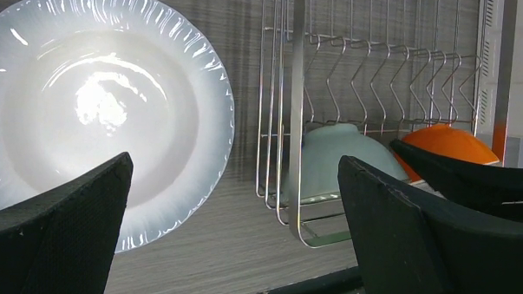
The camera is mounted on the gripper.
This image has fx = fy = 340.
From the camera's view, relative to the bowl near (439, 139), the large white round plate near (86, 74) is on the left.
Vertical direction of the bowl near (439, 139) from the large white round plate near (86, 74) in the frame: down
